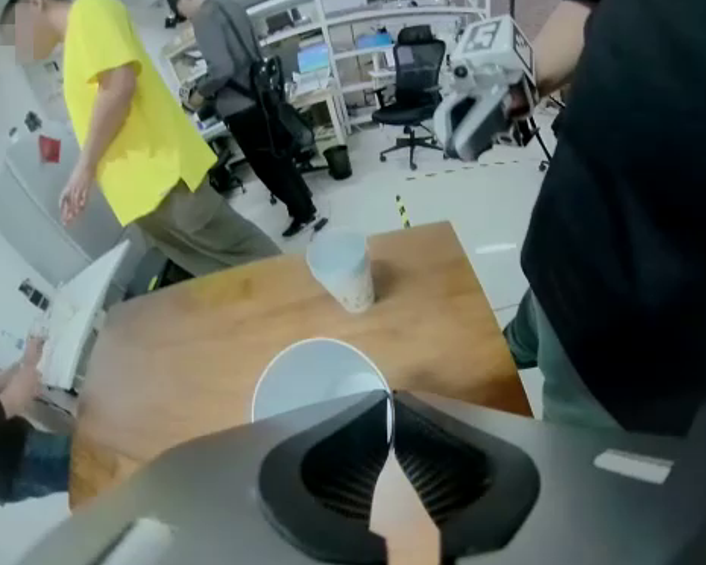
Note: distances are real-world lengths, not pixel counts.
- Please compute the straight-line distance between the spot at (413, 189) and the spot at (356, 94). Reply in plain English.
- About 2.11 m, straight-line.
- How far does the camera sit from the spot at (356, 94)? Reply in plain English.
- The spot at (356, 94) sits about 2.64 m away.
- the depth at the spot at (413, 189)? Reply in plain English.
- 1.74 m.
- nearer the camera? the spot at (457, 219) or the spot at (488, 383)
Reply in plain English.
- The spot at (488, 383) is nearer the lens.
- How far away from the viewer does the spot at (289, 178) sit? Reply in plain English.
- About 1.42 m from the camera.
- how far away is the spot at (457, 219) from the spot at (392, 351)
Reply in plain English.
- About 1.45 m apart.
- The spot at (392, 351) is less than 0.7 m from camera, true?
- Yes.
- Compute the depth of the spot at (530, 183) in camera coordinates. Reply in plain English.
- 1.48 m, roughly.
